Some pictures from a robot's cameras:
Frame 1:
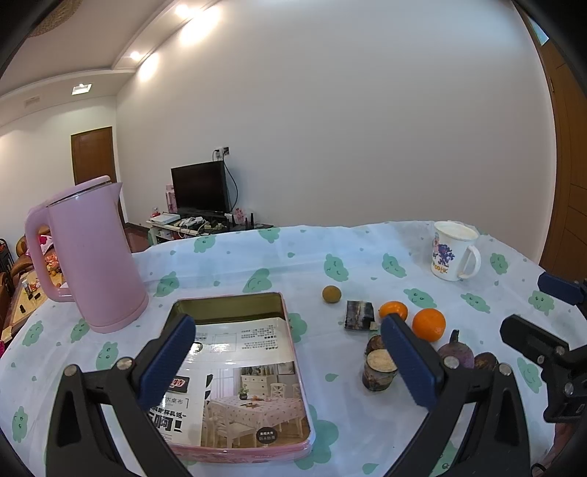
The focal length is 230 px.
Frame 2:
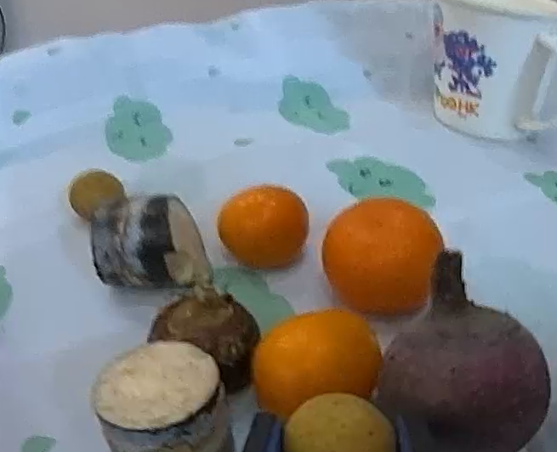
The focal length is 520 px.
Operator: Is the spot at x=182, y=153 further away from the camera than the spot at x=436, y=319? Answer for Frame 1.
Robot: yes
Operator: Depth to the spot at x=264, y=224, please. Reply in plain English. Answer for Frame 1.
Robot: 1.76 m or so.
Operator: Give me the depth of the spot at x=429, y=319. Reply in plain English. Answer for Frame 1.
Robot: 0.23 m from the camera.
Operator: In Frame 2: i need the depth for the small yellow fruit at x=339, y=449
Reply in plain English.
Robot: Around 0.10 m.
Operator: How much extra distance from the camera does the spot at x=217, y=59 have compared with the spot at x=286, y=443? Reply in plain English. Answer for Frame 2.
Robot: 0.26 m more distance.
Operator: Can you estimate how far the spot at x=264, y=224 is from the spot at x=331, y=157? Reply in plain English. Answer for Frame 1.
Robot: Roughly 0.75 m in a straight line.
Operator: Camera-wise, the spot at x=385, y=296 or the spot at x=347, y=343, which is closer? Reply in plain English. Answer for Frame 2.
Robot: The spot at x=347, y=343 is in front.
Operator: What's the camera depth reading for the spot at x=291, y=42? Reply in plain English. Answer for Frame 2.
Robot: Looks like 0.38 m.
